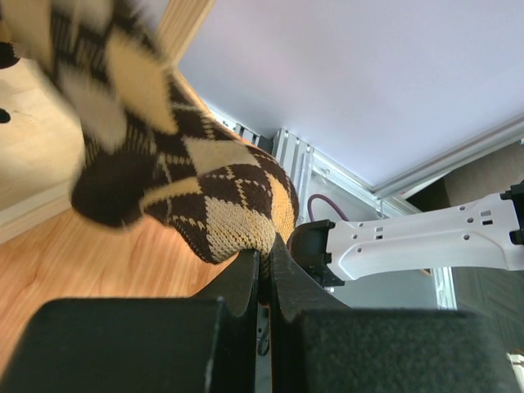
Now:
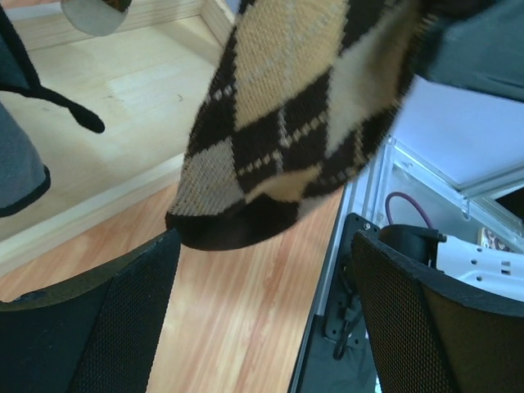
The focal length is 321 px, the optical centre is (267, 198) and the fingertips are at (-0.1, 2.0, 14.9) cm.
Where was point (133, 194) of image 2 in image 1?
[43, 209]
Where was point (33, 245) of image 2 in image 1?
out of view
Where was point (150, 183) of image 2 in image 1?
[63, 197]
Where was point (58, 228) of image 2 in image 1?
out of view
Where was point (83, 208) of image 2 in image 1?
out of view
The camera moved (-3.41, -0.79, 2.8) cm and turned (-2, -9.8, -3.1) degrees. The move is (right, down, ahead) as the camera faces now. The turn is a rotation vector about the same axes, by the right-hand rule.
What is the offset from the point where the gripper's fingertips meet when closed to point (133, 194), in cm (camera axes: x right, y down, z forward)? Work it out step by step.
Match in image 1: (43, 209)
Lens distortion: small, but there's too little parallax to triangulate reliably
Depth ≈ 35.2 cm
Right of the camera = (x - centre x) · depth / focal length = (133 - 267) · 35.2 / 321 = -14.7 cm
Down from the camera = (y - centre y) · depth / focal length = (194 - 198) · 35.2 / 321 = -0.4 cm
Offset = (right, down, depth) - fingertips = (-14.7, -0.4, 35.2) - (-0.1, 2.0, 14.9) = (-14.6, -2.4, 20.3) cm
Is that point where the fingertips would close? no
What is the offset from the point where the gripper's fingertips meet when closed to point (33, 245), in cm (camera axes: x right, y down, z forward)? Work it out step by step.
Match in image 1: out of view, so can't triangulate
Depth ≈ 28.9 cm
Right of the camera ≈ -21.4 cm
Down from the camera ≈ 4.2 cm
Offset = (right, down, depth) - fingertips = (-21.4, 4.2, 28.9) - (-0.1, 2.0, 14.9) = (-21.3, 2.2, 14.0) cm
Is that point where the fingertips would close? no
